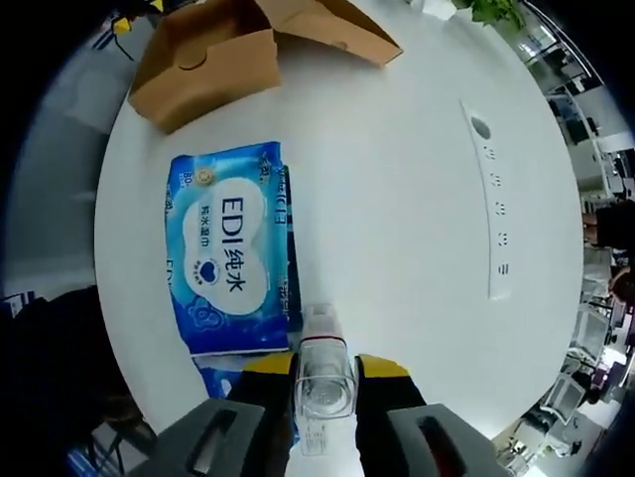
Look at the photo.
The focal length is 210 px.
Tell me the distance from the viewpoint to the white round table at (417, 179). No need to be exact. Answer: 0.20 m
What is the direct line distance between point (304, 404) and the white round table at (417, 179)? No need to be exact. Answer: 0.22 m
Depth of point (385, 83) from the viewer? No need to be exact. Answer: 0.19 m
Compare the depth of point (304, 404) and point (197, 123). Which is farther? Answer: point (197, 123)
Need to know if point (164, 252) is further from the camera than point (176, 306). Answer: yes
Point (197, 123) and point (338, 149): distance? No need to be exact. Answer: 0.17 m
